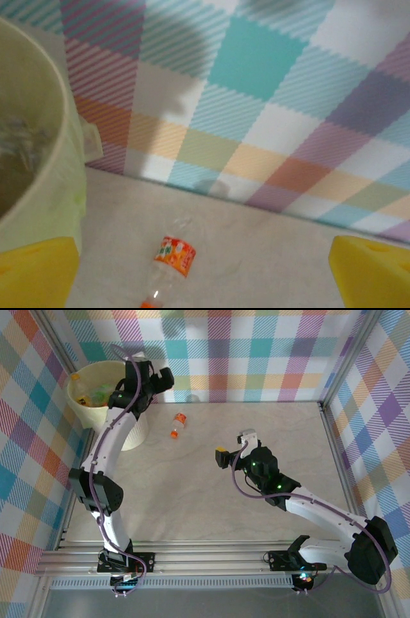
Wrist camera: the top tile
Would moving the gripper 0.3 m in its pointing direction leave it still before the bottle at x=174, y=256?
No
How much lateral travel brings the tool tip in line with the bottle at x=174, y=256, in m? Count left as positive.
+0.040
